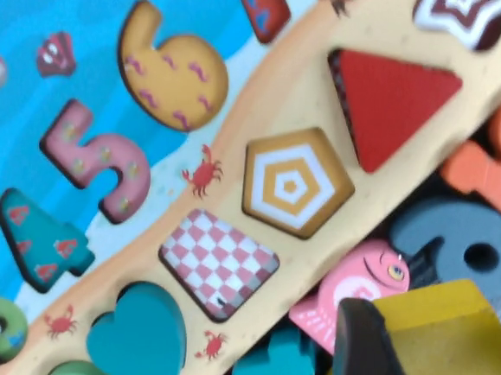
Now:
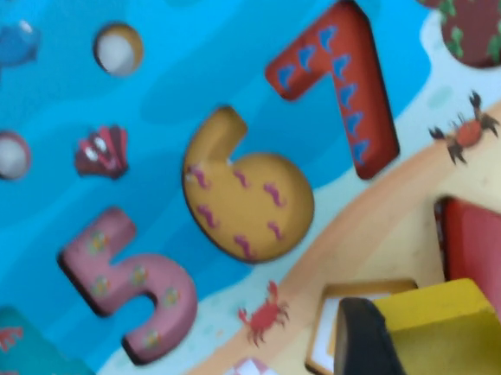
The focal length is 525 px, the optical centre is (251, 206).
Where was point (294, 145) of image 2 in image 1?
[203, 24]
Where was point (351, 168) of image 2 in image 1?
[252, 35]
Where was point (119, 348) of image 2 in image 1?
[98, 212]
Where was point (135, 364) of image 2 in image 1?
[112, 223]
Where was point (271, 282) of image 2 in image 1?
[204, 145]
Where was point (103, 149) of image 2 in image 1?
[55, 52]
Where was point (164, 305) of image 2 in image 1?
[129, 176]
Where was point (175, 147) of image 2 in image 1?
[109, 41]
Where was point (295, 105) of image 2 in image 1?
out of view
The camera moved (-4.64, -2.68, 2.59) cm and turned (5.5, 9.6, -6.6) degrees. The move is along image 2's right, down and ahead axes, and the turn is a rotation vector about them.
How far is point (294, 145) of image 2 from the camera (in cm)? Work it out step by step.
In image 1: (203, 24)
Lens distortion: small
Without the rotation = (203, 24) rotated by (-5.5, -9.6, 6.6) degrees = (134, 66)
Parallax in x = 134 - 294 = -160 px
Pixels from centre = 134 - 251 = -117 px
Depth = (focal length * move right - pixels from centre * move ahead) / parallax = (525 * (-4.64) - (-117) * 2.59) / (-160) = (-2436 - (-303.03)) / (-160) = -2132.97 / (-160) = 13.3 cm
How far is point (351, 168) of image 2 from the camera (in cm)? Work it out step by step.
In image 1: (252, 35)
Lens distortion: small
Without the rotation = (252, 35) rotated by (-5.5, -9.6, 6.6) degrees = (181, 84)
Parallax in x = 181 - 351 = -170 px
Pixels from centre = 181 - 251 = -70 px
Depth = (focal length * move right - pixels from centre * move ahead) / parallax = (525 * (-4.64) - (-70) * 2.59) / (-170) = (-2436 - (-181.3)) / (-170) = -2254.7 / (-170) = 13.3 cm
